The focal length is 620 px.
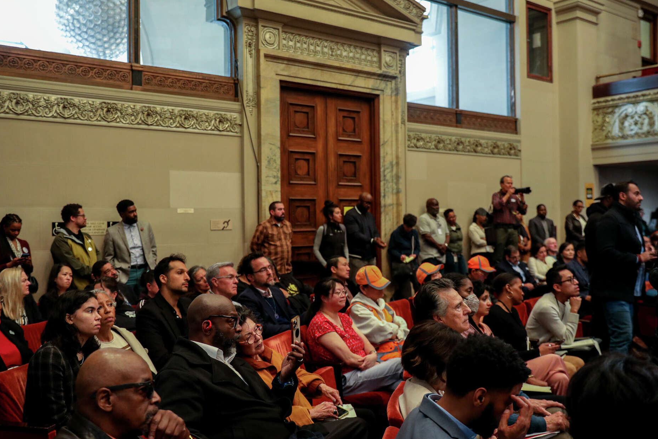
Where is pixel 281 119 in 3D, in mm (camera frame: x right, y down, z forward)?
(-623, -1322, 8239)

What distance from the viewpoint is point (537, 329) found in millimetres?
4548

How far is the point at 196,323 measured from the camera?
2.77 meters

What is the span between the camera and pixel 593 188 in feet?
38.1

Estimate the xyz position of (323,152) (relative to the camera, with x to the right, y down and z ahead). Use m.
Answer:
(-0.08, -0.93, 8.66)

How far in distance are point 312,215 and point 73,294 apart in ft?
17.8

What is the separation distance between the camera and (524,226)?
386 inches

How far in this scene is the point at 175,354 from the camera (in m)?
2.61

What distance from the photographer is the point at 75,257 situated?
20.4 feet

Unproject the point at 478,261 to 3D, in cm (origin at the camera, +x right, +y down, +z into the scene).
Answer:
(157, 44, 648)

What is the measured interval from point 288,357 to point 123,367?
1208 millimetres

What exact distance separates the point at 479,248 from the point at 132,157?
549cm

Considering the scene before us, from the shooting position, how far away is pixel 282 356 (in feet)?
11.9

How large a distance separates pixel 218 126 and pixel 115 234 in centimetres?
192

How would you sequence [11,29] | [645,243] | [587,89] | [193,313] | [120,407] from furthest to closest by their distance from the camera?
[587,89] → [11,29] → [645,243] → [193,313] → [120,407]

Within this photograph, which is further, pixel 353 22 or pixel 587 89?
pixel 587 89

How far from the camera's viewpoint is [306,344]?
376 cm

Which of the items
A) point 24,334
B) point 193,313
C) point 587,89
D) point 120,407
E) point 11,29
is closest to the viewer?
point 120,407

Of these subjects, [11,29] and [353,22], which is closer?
[11,29]

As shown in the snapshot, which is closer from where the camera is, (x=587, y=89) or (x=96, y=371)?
(x=96, y=371)

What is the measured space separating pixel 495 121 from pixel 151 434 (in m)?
9.88

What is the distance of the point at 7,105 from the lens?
20.8 feet

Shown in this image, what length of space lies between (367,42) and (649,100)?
218 inches
